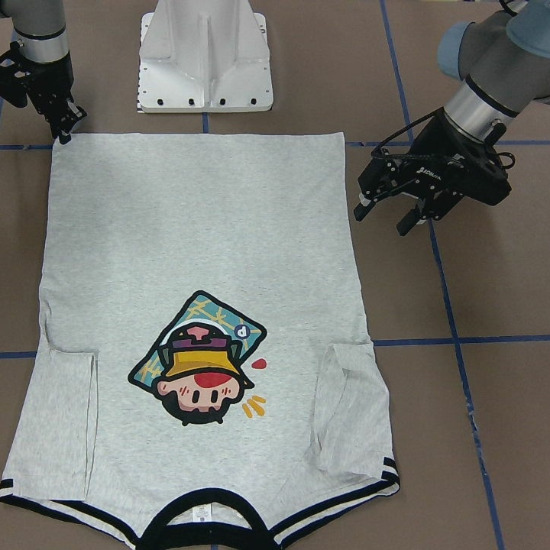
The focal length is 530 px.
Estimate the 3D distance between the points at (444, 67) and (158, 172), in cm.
50.2
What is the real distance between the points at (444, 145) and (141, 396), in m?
0.546
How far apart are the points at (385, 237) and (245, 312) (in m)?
0.287
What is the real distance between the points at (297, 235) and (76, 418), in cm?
46.5
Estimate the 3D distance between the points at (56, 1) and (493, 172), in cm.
63.0
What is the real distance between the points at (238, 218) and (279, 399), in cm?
32.6
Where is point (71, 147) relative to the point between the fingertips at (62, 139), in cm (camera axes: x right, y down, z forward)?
2.0, 1.8, -0.7
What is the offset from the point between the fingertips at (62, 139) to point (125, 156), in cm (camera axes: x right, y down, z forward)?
12.1, 3.4, -1.0
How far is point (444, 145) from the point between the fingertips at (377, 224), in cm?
15.8
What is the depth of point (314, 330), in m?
0.851
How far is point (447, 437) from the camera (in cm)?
79.1
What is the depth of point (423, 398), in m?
0.816
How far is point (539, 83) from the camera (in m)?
0.569
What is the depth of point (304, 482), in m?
0.755
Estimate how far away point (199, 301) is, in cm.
86.3
